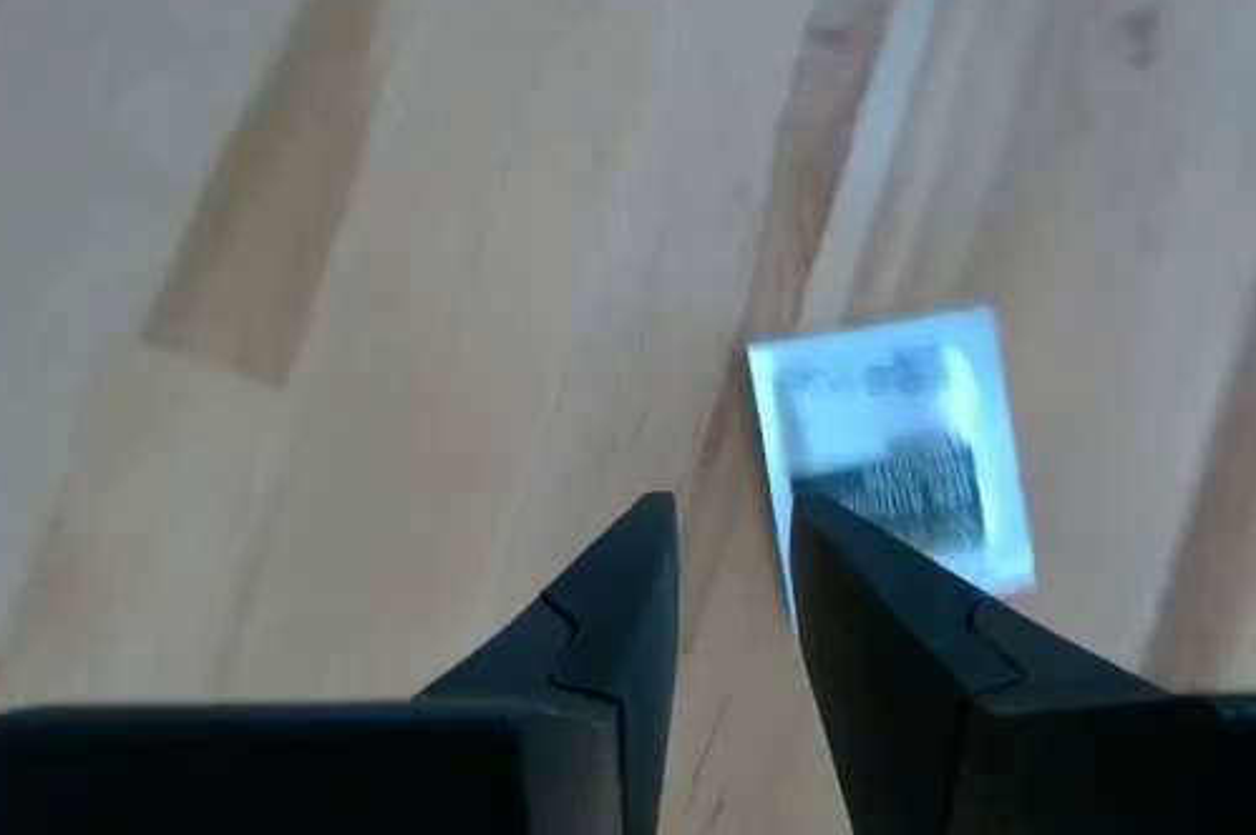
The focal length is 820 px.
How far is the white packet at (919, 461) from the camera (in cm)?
16.4
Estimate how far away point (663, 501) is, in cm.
10.3
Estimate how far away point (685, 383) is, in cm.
16.1
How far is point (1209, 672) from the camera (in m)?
0.162
